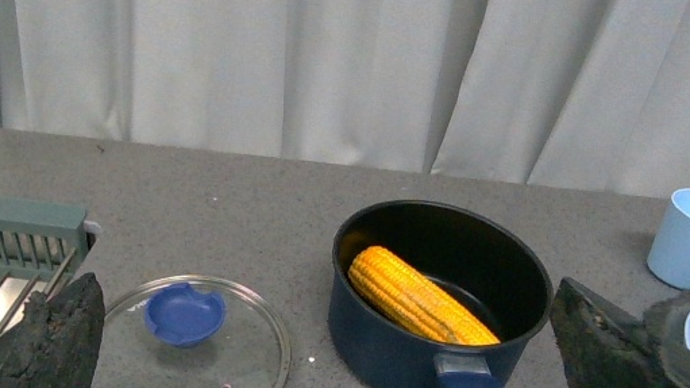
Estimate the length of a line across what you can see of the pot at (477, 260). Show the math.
Actual size ~ 13.2 cm
Opposite edges: (341, 358), (519, 354)
Size in the image = sqrt((519 - 341)**2 + (358 - 354)**2) = 178 px
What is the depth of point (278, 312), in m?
0.487
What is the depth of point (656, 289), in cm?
54.5
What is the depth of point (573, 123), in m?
0.638
